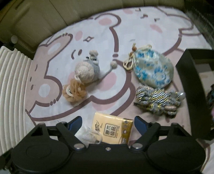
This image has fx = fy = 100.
The distance from the camera to the spot at (x=48, y=95) exceeds that to the black box near (x=191, y=83) by 10.2 cm.
The distance from the camera to the spot at (x=34, y=118) exceeds that to the spot at (x=148, y=93) by 6.9 cm.
The distance from the camera to the spot at (x=58, y=42) exceeds that to the spot at (x=126, y=83) by 6.4 cm.
The distance from the camera to the spot at (x=184, y=108) exceeds that to the spot at (x=191, y=89) by 2.4 cm.
Going straight from the black box near (x=191, y=83) to the spot at (x=148, y=93) covers 9.4 cm.
